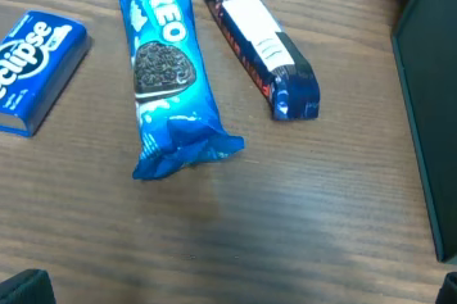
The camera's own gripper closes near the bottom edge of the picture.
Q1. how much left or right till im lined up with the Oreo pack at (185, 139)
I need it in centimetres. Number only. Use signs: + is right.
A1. -2.7

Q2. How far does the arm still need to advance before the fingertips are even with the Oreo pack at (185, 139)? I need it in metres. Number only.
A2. 0.114

